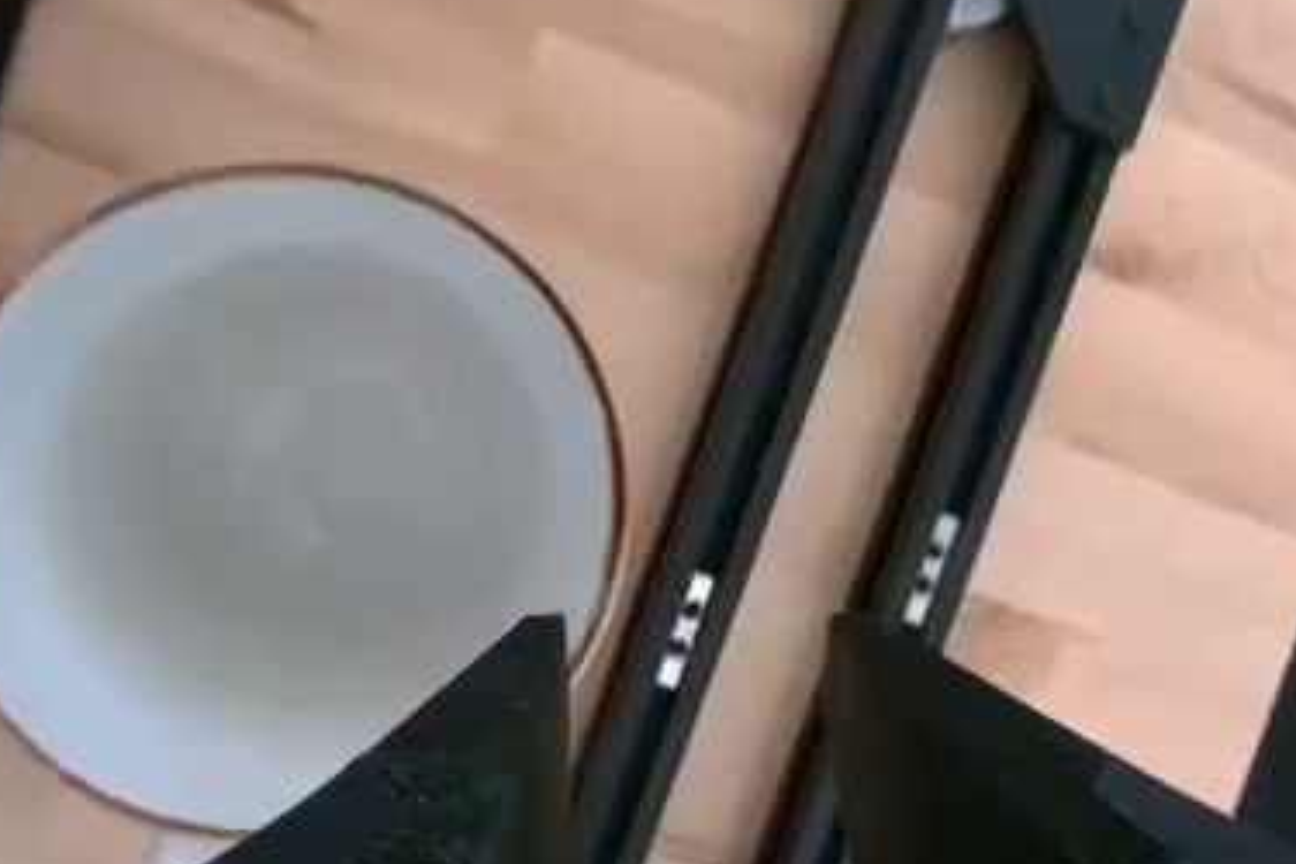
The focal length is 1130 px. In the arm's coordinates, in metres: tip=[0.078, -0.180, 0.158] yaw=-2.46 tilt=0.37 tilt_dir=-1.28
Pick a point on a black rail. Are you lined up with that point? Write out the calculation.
Black rail: at (755, 444)
Going straight down, the gripper lands at: (542, 529)
Error right in the picture ~ 0.051 m
Error up in the picture ~ 0.022 m
Picture right, in the arm's axes = (cos(yaw), sin(yaw)) = (cos(-2.46), sin(-2.46)) = (-0.777, -0.630)
Picture up, in the arm's axes = (-sin(yaw), cos(yaw)) = (0.630, -0.777)
Move = error right * picture right + error up * picture up = 0.051 * (-0.777, -0.630) + 0.022 * (0.630, -0.777) = (-0.026, -0.049) m
Goal = tip + move = (0.078, -0.180) + (-0.026, -0.049) = (0.052, -0.229) m
Distance to move = sqrt((-0.026)**2 + (-0.049)**2) = 0.055 m
Lined up (within 0.02 m)? 0.055 >= 0.02, so no
